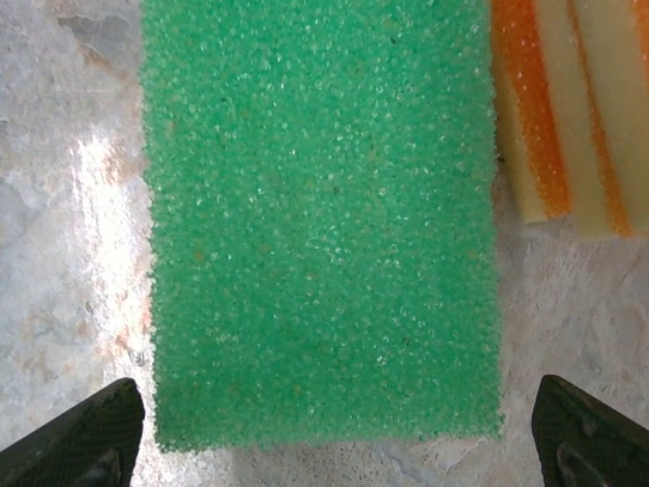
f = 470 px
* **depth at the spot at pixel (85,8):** 5.1 in.
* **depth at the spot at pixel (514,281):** 5.2 in.
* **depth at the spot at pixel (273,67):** 3.3 in.
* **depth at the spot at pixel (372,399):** 3.4 in.
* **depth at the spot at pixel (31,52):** 5.1 in.
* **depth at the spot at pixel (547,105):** 4.4 in.
